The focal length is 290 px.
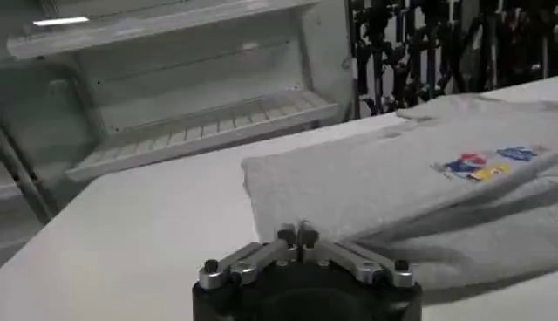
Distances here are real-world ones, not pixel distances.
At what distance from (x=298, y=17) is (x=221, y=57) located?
0.36 metres

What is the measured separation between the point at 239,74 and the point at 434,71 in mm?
840

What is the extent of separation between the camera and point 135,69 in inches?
45.50

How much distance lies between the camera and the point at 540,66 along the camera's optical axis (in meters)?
1.18

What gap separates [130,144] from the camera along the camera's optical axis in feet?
3.45

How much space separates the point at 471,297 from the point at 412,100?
1077mm

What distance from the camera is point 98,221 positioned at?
1.390 feet

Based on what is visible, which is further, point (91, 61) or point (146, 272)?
point (91, 61)

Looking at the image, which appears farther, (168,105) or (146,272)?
(168,105)

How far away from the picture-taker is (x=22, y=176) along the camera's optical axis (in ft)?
2.49

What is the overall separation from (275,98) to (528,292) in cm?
112.5

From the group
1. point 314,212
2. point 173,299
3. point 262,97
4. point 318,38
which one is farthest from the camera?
point 262,97

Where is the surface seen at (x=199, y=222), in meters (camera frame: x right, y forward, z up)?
(-0.104, 0.371, -0.075)

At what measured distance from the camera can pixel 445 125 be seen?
1.678 feet

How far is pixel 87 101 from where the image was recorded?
1.15 meters

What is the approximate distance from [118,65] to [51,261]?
100.8cm

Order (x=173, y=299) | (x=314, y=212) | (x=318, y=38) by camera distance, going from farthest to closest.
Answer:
(x=318, y=38), (x=314, y=212), (x=173, y=299)

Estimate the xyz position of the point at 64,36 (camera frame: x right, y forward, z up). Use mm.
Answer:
(-609, 809, 363)

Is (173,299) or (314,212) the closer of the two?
(173,299)

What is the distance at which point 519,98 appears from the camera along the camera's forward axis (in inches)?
22.44

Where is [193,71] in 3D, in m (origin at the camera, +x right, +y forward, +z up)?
(-0.364, 1.204, 0.391)

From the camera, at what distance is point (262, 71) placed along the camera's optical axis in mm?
1268

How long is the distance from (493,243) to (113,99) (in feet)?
4.32
